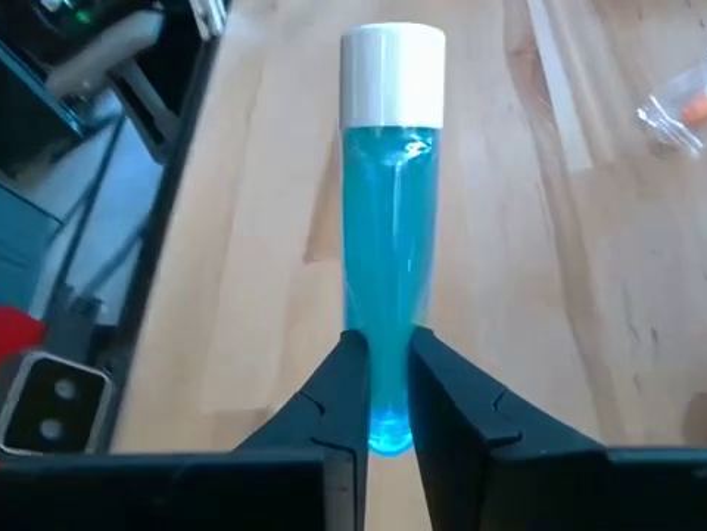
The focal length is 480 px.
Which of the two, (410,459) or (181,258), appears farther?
(181,258)

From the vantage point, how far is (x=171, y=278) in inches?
10.62

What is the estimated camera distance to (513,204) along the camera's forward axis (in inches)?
7.88

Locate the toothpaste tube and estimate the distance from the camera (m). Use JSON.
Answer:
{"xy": [388, 263], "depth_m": 0.100}

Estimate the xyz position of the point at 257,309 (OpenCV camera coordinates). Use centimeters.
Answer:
(-4.7, 2.1, 23.1)

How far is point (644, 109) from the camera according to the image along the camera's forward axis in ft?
0.643

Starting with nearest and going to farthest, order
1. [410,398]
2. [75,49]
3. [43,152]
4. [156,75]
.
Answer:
[410,398] → [75,49] → [156,75] → [43,152]

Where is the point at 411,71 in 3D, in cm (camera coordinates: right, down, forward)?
(1.2, -3.9, 9.5)

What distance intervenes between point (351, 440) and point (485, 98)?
0.701 feet

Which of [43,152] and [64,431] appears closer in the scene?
[64,431]

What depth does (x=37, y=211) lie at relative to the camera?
191.1cm

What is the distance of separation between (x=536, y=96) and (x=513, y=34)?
4.9 cm

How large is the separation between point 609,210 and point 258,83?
243 mm

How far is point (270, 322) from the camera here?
0.224 metres

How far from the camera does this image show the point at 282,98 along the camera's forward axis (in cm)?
30.8

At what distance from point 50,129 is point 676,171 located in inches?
105.30

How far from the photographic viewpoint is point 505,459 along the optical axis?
0.055 meters

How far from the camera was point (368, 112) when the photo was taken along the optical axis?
9.7 centimetres
